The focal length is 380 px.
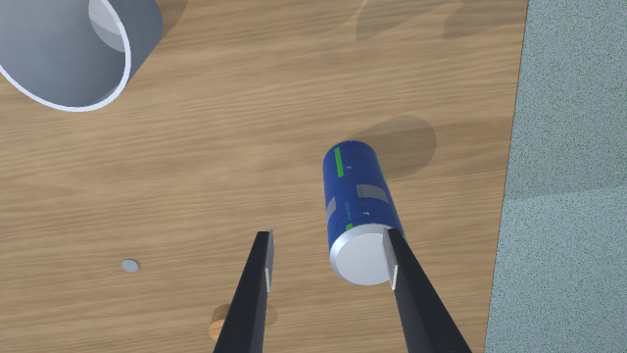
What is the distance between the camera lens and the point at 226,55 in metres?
0.315

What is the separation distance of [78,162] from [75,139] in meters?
0.024

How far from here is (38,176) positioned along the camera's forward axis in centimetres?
36.9

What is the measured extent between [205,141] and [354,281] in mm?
188

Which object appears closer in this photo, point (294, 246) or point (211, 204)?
point (211, 204)

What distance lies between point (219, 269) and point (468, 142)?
29.4cm

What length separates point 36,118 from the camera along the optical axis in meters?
0.339

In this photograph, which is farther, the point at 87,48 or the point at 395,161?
the point at 395,161

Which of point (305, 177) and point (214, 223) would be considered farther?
point (214, 223)

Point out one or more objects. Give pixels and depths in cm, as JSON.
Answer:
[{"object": "cup", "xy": [75, 48], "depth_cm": 27.7}, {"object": "can", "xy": [357, 212], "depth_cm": 25.5}, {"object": "coin", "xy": [129, 265], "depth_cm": 42.4}]

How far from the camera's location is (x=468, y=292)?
457 mm

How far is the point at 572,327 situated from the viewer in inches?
68.14

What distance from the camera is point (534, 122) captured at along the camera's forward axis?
122.9 cm

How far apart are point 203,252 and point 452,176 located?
27.3cm

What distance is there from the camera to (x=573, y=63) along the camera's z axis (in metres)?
1.138

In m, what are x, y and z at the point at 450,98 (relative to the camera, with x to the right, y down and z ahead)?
(0.120, -0.068, 0.337)

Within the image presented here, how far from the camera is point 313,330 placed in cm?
48.7

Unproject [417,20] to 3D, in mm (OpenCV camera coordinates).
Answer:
(83, -124, 304)
